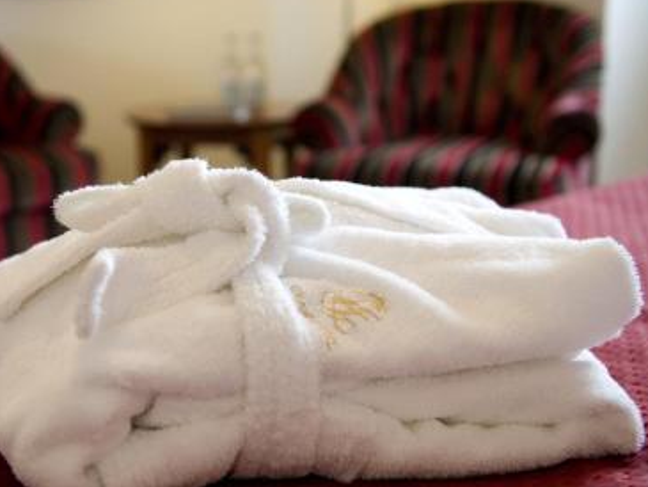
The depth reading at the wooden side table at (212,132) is 3.38 m.
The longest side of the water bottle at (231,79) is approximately 0.23 m.
